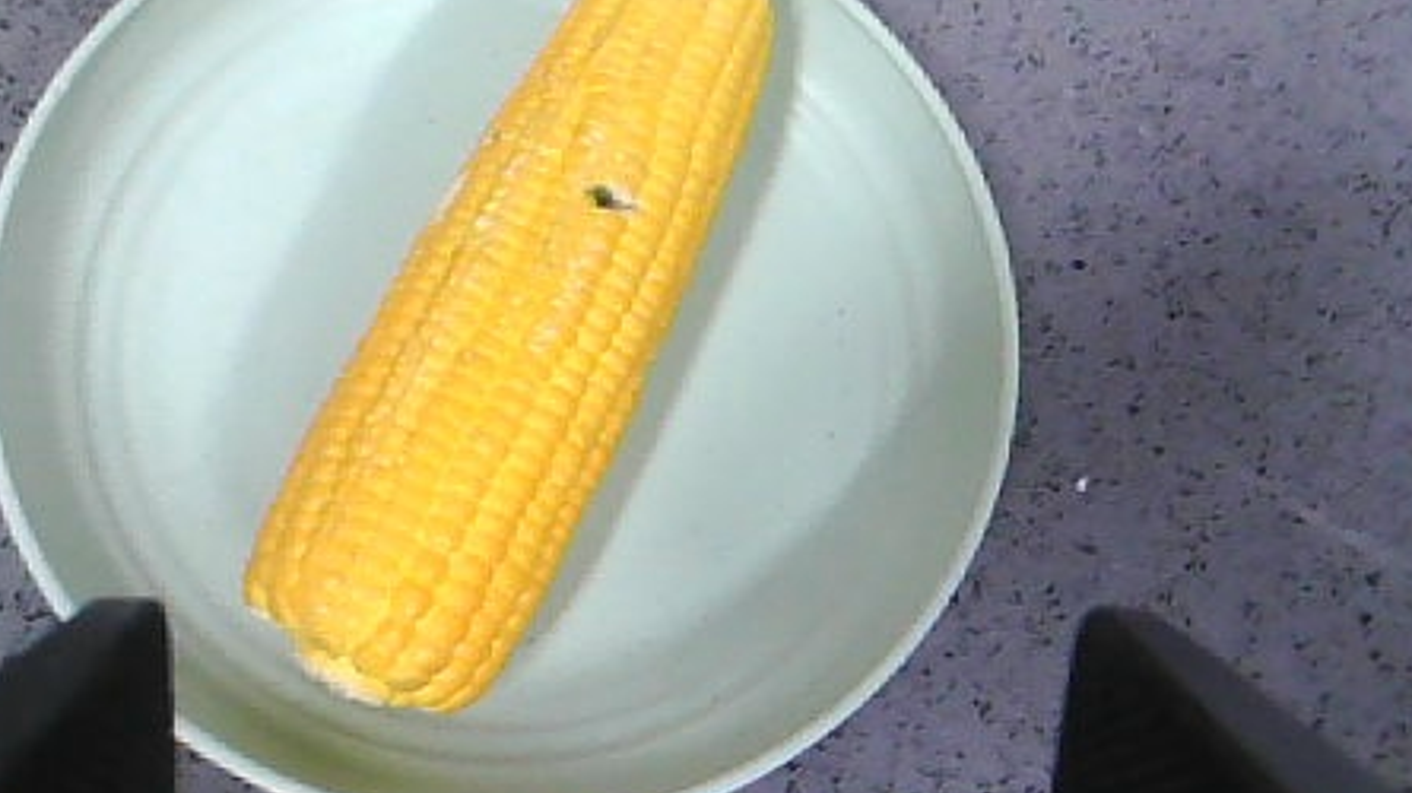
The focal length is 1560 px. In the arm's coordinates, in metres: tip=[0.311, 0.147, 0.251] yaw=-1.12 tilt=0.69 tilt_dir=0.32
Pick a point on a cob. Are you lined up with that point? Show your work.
Cob: at (452, 458)
Spot straight below the gripper: (524, 760)
Gap right in the picture ≈ -0.014 m
Gap up in the picture ≈ 0.046 m
Picture right, in the arm's axes = (cos(yaw), sin(yaw)) = (cos(-1.12), sin(-1.12)) = (0.436, -0.900)
Picture up, in the arm's axes = (-sin(yaw), cos(yaw)) = (0.900, 0.436)
Move = gap right · picture right + gap up · picture up = -0.014 · (0.436, -0.900) + 0.046 · (0.900, 0.436) = (0.035, 0.033) m
New position = tip + move = (0.311, 0.147) + (0.035, 0.033) = (0.346, 0.180) m
Length of the move = √(0.035² + 0.033²) = 0.048 m
Lined up (within 0.02 m)? 0.048 ≥ 0.02, so no
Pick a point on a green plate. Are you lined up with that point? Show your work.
Green plate: at (226, 172)
Spot straight below the gripper: (524, 760)
Gap right in the picture ≈ -0.059 m
Gap up in the picture ≈ 0.108 m
Picture right, in the arm's axes = (cos(yaw), sin(yaw)) = (cos(-1.12), sin(-1.12)) = (0.436, -0.900)
Picture up, in the arm's axes = (-sin(yaw), cos(yaw)) = (0.900, 0.436)
Move = gap right · picture right + gap up · picture up = -0.059 · (0.436, -0.900) + 0.108 · (0.900, 0.436) = (0.071, 0.100) m
New position = tip + move = (0.311, 0.147) + (0.071, 0.100) = (0.382, 0.247) m
Length of the move = √(0.071² + 0.100²) = 0.123 m
Lined up (within 0.02 m)? 0.123 ≥ 0.02, so no
